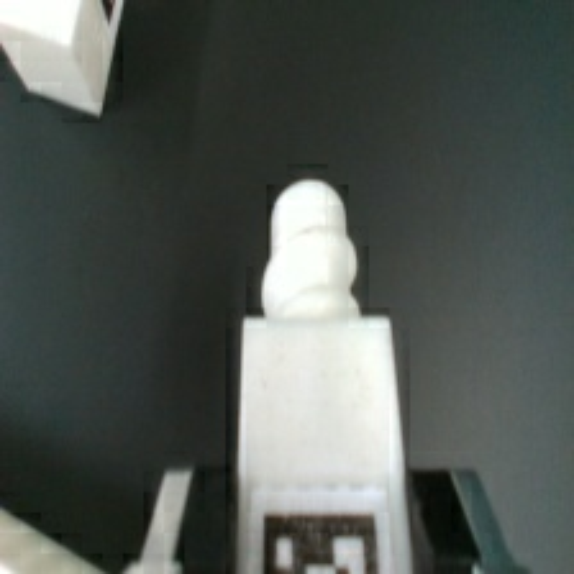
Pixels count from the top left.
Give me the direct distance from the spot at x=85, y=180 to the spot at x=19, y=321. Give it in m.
0.038 meters.
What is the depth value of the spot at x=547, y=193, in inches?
7.1 inches.
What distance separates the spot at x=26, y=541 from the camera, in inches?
5.1 inches.
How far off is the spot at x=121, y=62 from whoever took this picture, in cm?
16.6 centimeters.
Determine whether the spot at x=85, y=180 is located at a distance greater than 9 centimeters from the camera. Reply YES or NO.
YES.
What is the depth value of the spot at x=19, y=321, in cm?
15.0 centimeters.
